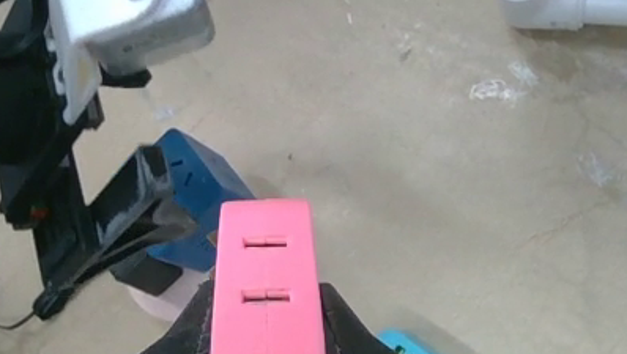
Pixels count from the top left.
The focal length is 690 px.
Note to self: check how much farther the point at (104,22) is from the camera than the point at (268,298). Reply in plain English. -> That's about 4.3 inches.
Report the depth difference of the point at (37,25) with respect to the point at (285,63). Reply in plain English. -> That's about -9.1 inches.
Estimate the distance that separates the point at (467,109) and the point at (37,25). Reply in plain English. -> It comes to 10.5 inches.
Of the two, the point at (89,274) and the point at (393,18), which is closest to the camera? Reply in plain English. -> Pretty sure it's the point at (89,274).
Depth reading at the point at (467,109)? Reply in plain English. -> 17.1 inches.
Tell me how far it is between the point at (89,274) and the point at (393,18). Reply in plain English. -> roughly 10.7 inches
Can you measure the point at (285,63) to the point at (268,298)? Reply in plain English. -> It's about 15.9 inches.
